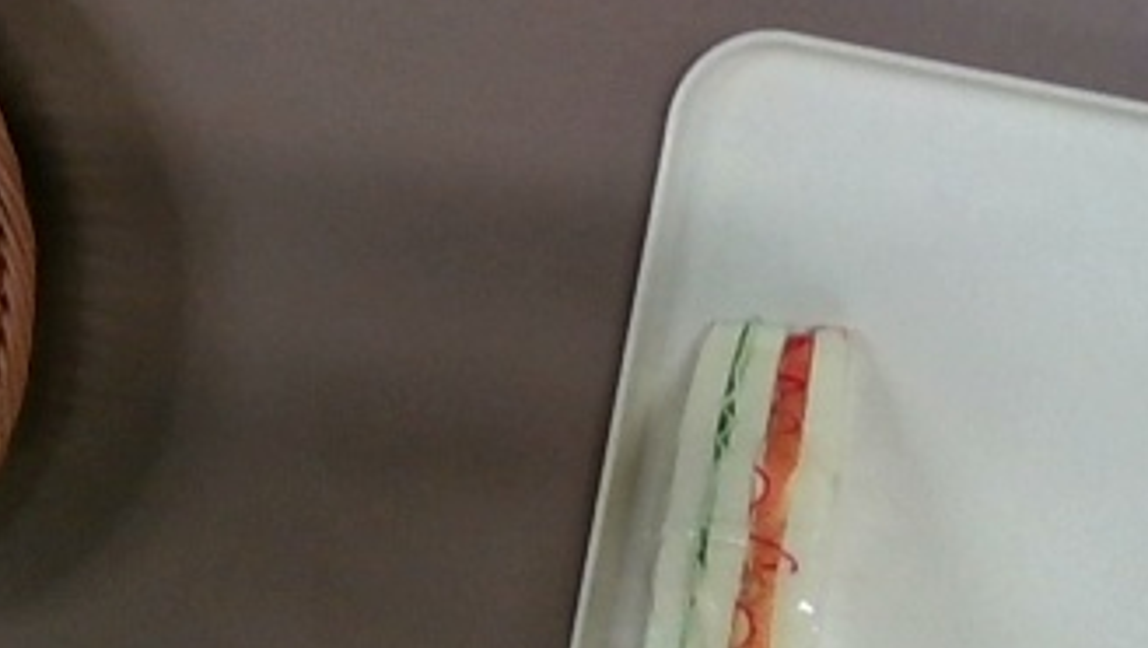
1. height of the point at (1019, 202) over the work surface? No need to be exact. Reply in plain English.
Its height is 0 inches.
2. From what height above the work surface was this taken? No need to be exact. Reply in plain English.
It's 18 inches up.
